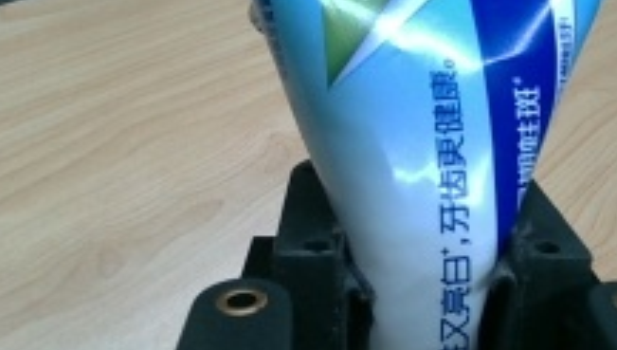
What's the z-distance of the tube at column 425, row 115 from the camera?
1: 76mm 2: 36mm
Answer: 1
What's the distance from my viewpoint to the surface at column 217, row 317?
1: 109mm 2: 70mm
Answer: 2
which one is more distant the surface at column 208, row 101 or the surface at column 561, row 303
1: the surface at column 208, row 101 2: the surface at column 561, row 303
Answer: 1
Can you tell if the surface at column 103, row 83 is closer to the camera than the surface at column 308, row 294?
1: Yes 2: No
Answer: 2
